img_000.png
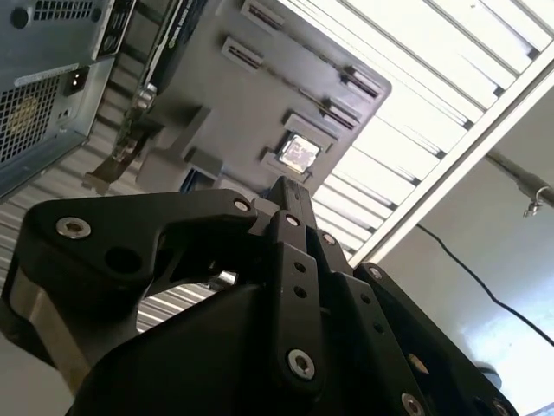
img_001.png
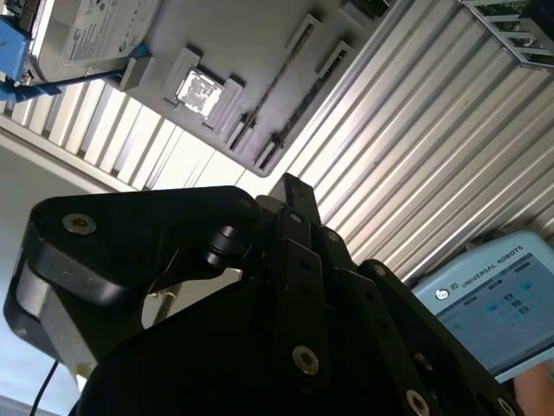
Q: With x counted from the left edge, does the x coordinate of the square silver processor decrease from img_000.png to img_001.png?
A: yes
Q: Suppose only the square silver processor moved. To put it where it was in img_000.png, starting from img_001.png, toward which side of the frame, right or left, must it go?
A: right
